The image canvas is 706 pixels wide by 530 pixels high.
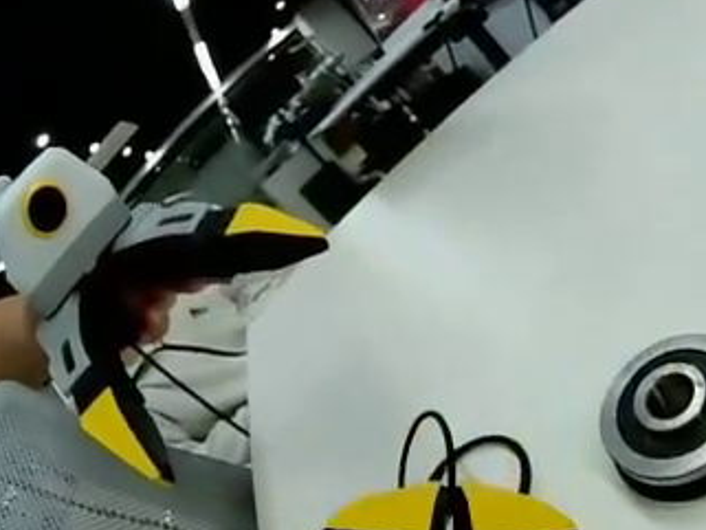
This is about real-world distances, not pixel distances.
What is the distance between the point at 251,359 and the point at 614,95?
1.271 ft

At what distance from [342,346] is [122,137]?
4403 mm

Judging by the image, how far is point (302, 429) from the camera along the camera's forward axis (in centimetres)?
26.3

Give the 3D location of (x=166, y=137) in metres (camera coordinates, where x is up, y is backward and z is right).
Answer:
(1.345, -4.673, -2.093)

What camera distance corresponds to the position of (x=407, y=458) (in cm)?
17.9

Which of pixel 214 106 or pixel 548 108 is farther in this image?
pixel 214 106

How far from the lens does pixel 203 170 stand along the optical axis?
457.1 cm

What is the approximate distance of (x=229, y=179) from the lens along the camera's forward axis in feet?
14.527

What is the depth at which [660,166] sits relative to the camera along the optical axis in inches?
7.14

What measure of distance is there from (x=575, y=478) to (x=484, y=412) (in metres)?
0.053

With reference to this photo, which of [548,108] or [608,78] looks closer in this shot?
[608,78]

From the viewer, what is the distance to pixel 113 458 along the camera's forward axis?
0.800 ft

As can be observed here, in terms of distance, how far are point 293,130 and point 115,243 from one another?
3396 mm

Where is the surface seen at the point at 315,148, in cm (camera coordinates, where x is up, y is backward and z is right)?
(92.4, -364.7, -31.9)

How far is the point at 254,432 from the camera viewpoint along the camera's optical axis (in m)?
0.317

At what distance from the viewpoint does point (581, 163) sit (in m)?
0.240
